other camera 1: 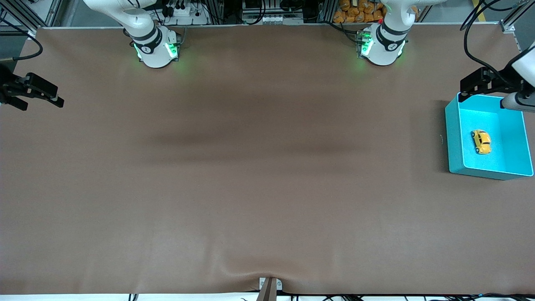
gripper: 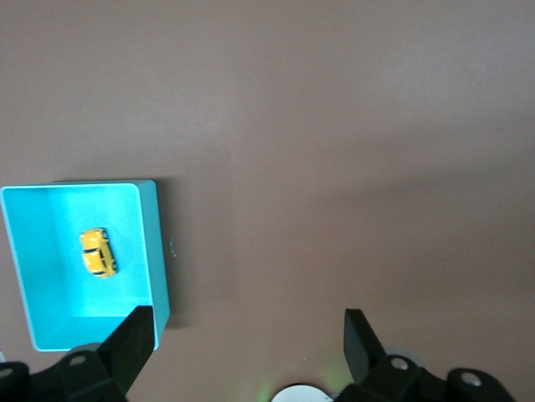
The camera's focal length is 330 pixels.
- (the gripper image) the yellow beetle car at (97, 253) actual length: 10.2 cm
